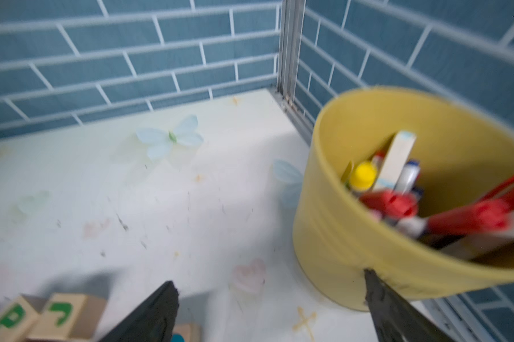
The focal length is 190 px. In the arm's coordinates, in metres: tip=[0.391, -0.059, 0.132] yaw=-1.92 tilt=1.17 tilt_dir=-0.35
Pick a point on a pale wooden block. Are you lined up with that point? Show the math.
Pale wooden block: pixel (188, 330)
Going straight down, the gripper lands at: (269, 317)
Offset right in the picture ≈ -0.065 m
Offset up in the picture ≈ -0.012 m
Picture right, in the arm's axes = (cos(yaw), sin(yaw)) = (cos(-1.92), sin(-1.92)) = (-0.342, -0.940)
Picture up, in the arm's axes = (-sin(yaw), cos(yaw)) = (0.940, -0.342)
Move = offset right × picture right + offset up × picture up = -0.065 × (-0.342, -0.940) + (-0.012) × (0.940, -0.342) = (0.011, 0.065) m
New position = tip + move = (0.391, -0.059) + (0.011, 0.065) = (0.402, 0.006) m
Distance to move = √(0.011² + 0.065²) = 0.066 m
Lined up (within 0.02 m)? 0.066 ≥ 0.02, so no
